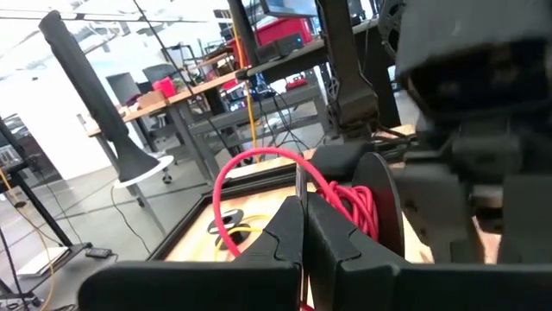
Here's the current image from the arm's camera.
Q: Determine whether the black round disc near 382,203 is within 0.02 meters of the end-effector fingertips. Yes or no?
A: no
